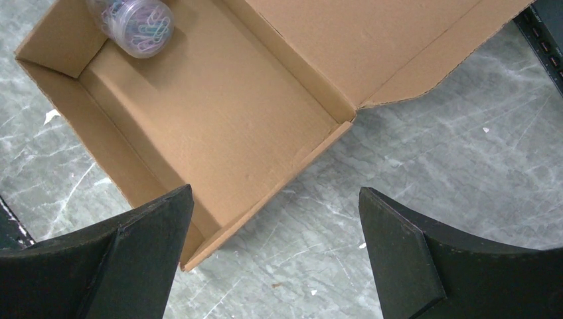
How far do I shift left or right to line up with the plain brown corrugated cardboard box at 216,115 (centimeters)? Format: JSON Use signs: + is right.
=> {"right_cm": -6.8}
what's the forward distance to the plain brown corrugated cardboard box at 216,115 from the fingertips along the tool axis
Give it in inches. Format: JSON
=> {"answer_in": 5.6}
